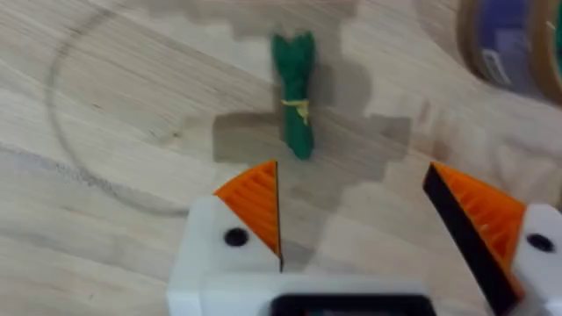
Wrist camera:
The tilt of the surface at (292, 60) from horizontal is 25°.
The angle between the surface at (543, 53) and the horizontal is 88°.
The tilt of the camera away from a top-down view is 19°.
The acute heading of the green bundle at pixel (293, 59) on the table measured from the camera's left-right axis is 90°.
